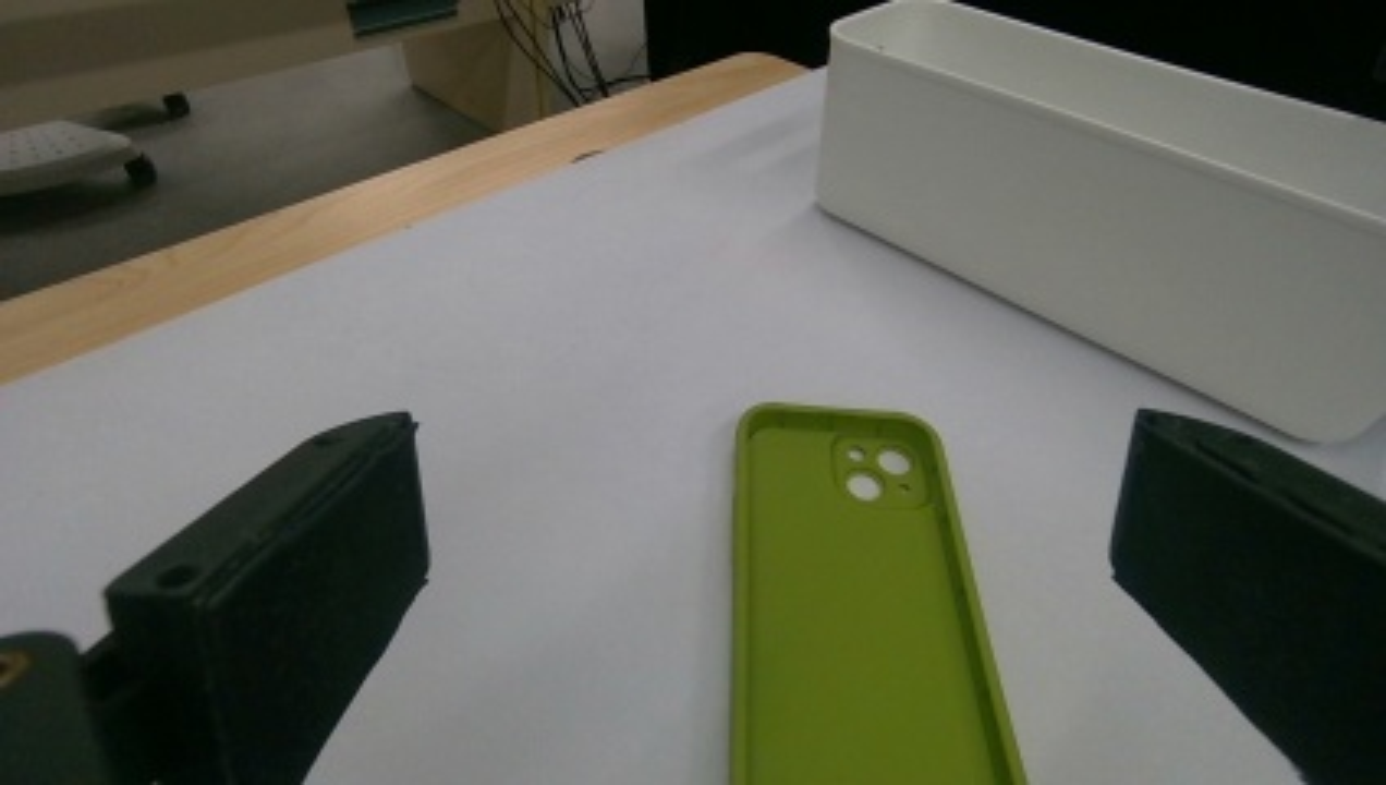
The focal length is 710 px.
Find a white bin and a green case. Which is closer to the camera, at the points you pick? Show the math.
White bin: at (1152, 197), depth ≈ 27.2 cm
Green case: at (867, 704), depth ≈ 20.1 cm
Depths: 20.1 < 27.2
Closer: green case
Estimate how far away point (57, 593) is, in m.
0.216
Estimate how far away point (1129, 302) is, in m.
0.299
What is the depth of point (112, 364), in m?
0.287
